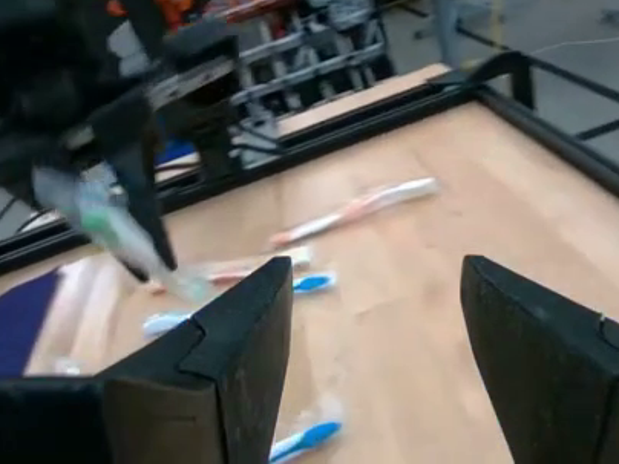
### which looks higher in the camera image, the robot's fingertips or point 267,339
The robot's fingertips.

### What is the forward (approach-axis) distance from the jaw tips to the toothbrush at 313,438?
0.153 meters.

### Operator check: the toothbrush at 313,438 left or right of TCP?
Left.

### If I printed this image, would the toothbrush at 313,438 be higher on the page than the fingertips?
No.

